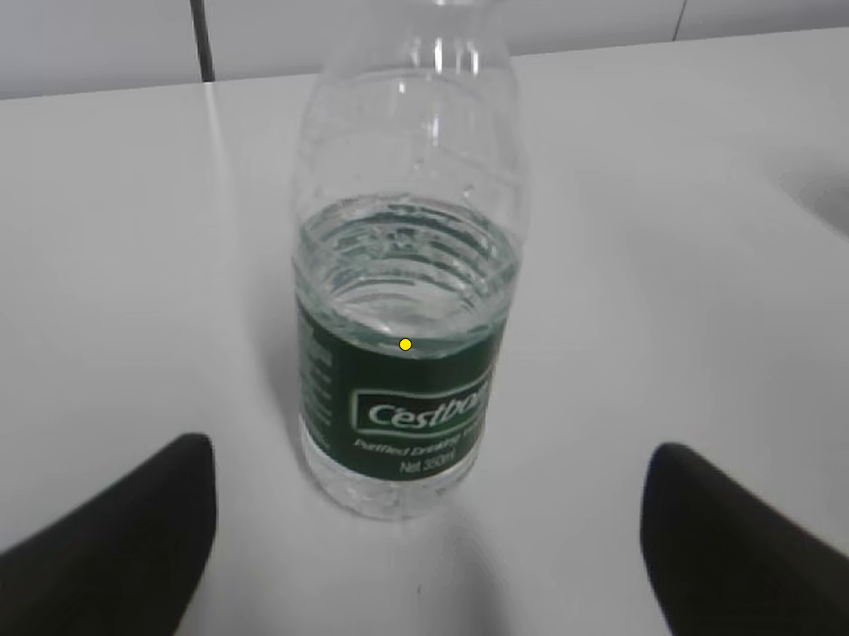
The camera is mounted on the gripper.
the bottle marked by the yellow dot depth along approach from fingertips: 3.6cm
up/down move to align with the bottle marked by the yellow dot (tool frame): up by 0.8cm
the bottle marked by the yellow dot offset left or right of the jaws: left by 0.7cm
